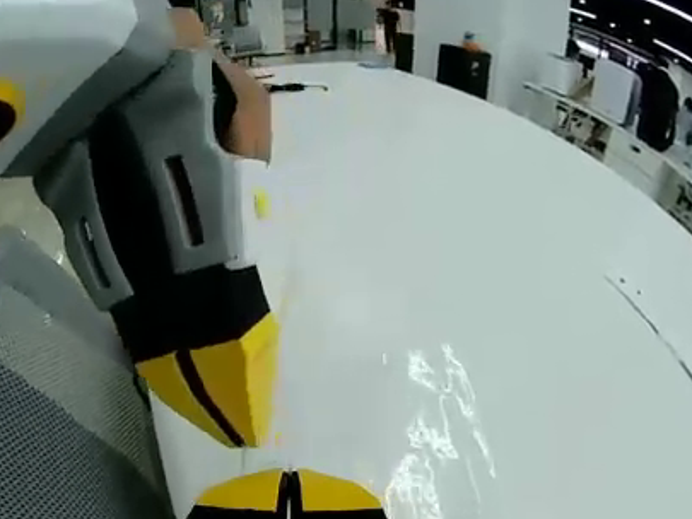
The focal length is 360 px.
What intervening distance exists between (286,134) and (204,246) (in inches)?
26.59

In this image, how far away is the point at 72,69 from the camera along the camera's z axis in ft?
0.185

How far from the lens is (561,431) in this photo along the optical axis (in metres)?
0.254

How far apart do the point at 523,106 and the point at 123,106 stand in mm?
3159

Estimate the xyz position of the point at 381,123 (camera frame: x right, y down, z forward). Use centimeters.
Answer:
(9.3, -32.1, 81.7)

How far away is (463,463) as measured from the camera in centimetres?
23.2

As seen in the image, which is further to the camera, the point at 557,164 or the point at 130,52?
the point at 557,164

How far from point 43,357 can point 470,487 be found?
0.343 meters

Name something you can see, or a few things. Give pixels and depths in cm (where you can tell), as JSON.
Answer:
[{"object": "white table", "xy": [508, 250], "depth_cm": 45.3}, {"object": "clear zip bag", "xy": [439, 431]}]

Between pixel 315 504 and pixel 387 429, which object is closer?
pixel 315 504

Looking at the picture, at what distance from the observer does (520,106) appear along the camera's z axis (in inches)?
100.18

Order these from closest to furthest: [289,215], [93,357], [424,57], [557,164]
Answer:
[93,357]
[289,215]
[557,164]
[424,57]

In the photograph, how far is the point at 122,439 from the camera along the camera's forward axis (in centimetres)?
22.0

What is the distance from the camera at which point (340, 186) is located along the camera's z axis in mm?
542

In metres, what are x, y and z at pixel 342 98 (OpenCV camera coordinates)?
(0.004, -0.478, 1.002)

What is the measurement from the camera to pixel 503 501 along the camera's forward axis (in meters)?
0.207

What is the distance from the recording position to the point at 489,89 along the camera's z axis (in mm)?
2399

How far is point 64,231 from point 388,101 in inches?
41.52
